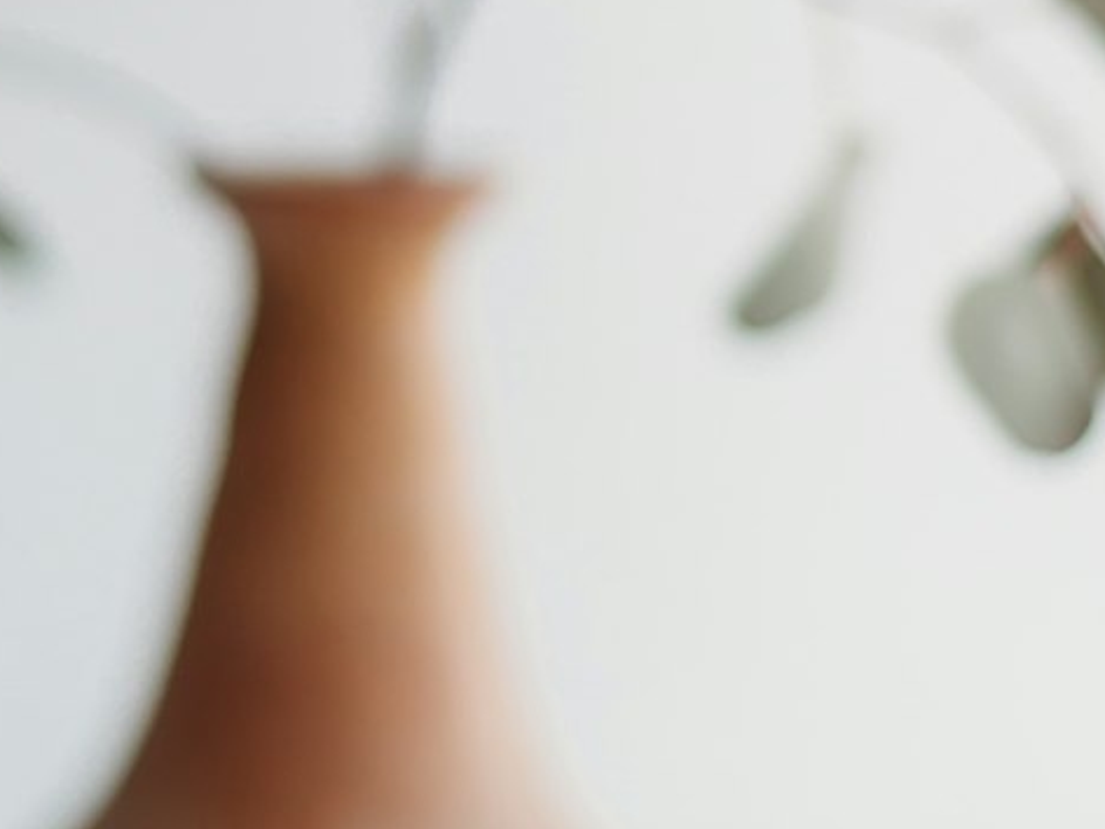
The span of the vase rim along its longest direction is 58 mm.
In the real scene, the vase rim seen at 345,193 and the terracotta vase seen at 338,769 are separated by 114 mm, point to point.
